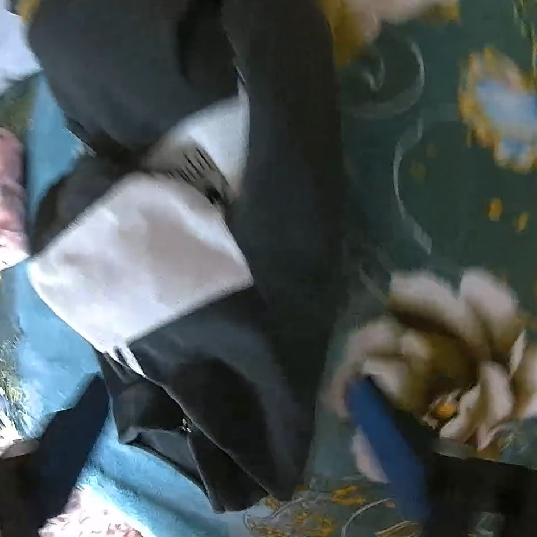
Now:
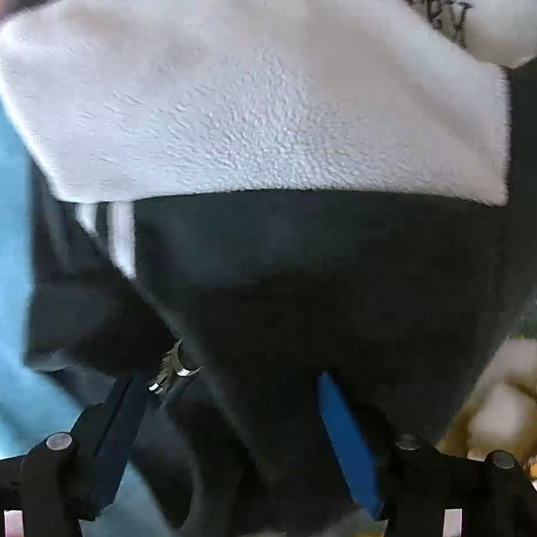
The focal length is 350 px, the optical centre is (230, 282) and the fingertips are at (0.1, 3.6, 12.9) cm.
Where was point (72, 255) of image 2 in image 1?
[124, 374]
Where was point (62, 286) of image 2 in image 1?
[125, 391]
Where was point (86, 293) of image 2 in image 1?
[136, 390]
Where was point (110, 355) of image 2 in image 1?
[157, 417]
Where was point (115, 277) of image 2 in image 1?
[142, 381]
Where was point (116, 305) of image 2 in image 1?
[150, 391]
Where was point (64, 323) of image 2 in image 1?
[130, 410]
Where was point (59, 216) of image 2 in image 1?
[107, 358]
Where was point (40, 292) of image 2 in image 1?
[116, 399]
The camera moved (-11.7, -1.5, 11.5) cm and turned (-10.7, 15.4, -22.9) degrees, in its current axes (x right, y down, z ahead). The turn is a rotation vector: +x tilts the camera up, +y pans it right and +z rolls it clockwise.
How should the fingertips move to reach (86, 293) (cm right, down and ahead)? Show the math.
In image 1: (136, 390)
Lens distortion: too large to triangulate
Depth ≈ 15.2 cm
Right of the camera ≈ -6.6 cm
Down from the camera ≈ 0.5 cm
Offset = (right, down, depth) − fingertips = (-6.6, 0.5, 15.2) − (0.1, 3.6, 12.9) = (-6.7, -3.1, 2.3) cm
Between the fingers? no
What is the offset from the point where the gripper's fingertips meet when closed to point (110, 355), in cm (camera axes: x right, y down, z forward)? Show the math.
In image 1: (157, 417)
Lens distortion: too large to triangulate
Depth ≈ 14.5 cm
Right of the camera ≈ -5.2 cm
Down from the camera ≈ 3.2 cm
Offset = (right, down, depth) − fingertips = (-5.2, 3.2, 14.5) − (0.1, 3.6, 12.9) = (-5.3, -0.4, 1.6) cm
Between the fingers? no
